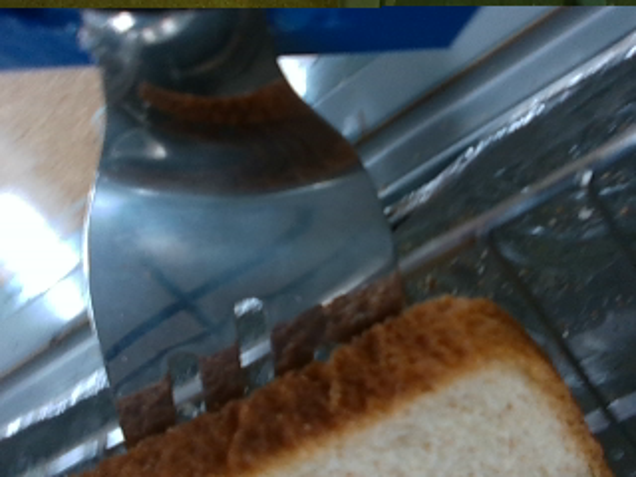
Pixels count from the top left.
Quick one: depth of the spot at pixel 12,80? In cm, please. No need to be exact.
22 cm
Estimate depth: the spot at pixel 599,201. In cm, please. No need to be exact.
16 cm
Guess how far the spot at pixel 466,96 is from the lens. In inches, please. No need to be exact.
6 in
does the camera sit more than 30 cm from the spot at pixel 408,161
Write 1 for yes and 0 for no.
0
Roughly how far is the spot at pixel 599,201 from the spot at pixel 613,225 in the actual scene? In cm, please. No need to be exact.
1 cm
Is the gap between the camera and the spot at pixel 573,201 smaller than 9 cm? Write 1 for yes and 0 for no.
0
